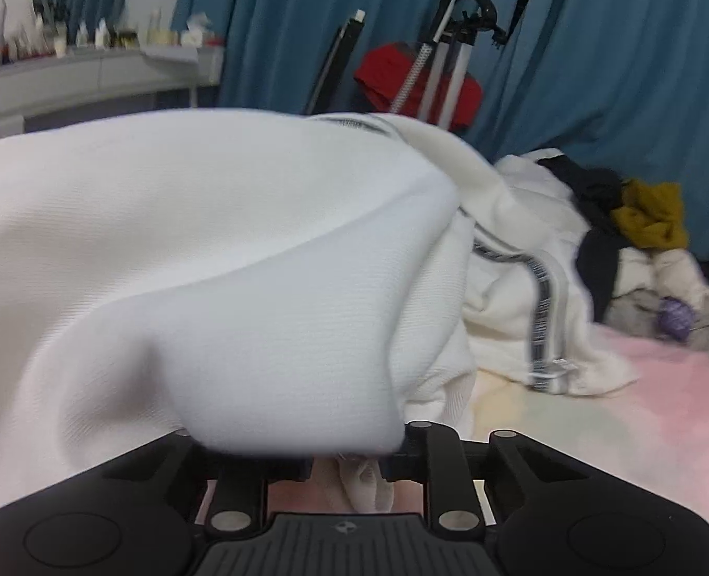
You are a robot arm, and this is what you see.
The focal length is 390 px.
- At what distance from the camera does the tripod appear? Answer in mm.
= 948
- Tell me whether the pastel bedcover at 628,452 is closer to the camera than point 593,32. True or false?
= true
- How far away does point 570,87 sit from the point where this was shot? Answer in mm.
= 1034
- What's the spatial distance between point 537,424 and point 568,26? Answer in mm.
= 1322
